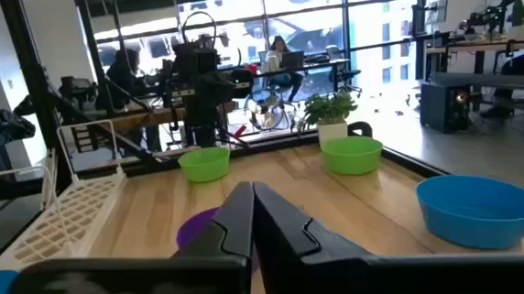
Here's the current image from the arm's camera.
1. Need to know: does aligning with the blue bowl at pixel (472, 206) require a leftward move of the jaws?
no
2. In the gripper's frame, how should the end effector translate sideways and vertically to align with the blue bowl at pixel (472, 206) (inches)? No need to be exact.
13 inches right, 6 inches down.
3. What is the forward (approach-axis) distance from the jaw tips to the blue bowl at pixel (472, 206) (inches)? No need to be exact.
10 inches forward.
